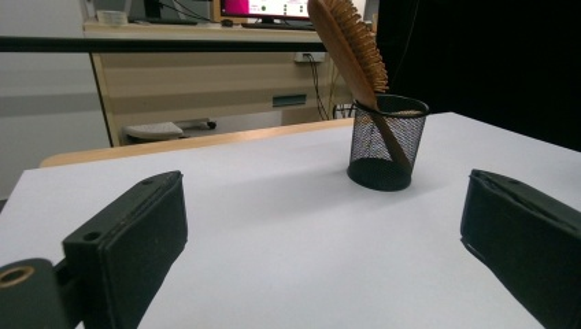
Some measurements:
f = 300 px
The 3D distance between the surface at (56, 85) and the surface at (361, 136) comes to 1.28 metres.
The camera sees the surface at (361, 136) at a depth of 0.35 metres.
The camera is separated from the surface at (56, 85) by 1.13 metres.
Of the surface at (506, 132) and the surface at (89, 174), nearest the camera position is the surface at (89, 174).
